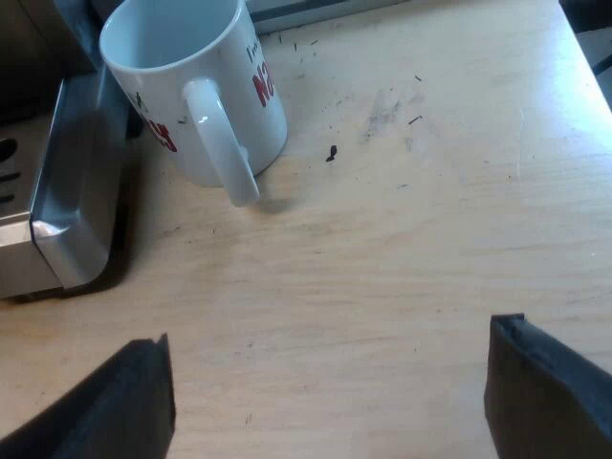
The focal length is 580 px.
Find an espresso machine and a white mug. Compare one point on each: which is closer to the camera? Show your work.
Espresso machine: at (64, 109), depth ≈ 35.3 cm
White mug: at (207, 112), depth ≈ 28.6 cm
Compare the depths: 28.6 < 35.3
Closer to the camera: white mug
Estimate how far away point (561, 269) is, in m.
0.285
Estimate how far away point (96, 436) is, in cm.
7.7
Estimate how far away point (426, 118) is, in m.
0.358
